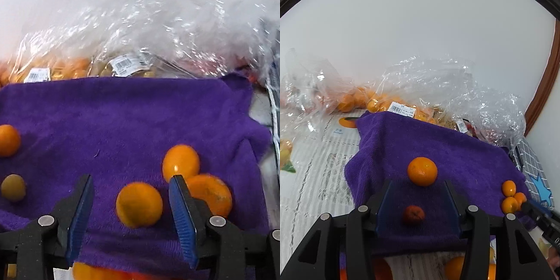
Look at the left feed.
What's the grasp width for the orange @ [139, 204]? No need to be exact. ~34 mm.
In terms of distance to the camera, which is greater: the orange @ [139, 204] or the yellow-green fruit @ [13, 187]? The yellow-green fruit.
